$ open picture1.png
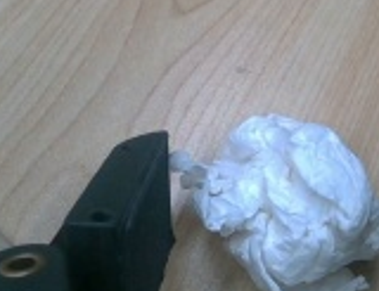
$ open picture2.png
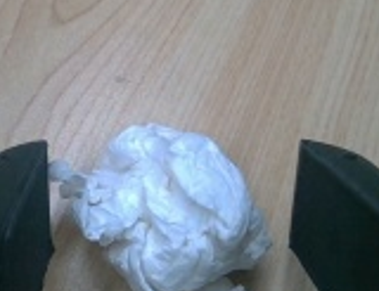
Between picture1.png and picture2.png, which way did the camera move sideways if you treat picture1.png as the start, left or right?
right

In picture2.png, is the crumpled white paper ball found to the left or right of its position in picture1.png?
left

